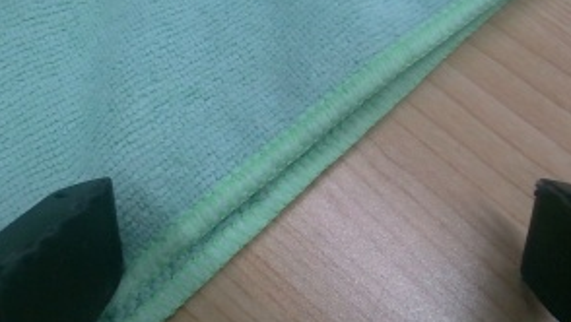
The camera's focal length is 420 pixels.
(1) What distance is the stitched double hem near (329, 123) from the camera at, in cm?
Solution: about 10.6 cm
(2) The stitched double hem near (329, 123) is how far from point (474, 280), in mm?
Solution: about 50 mm
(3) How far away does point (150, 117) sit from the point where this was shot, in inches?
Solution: about 3.7 in
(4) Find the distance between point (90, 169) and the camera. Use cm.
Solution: about 9.0 cm
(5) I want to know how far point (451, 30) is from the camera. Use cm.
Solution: about 11.6 cm
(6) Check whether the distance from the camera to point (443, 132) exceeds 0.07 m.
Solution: yes
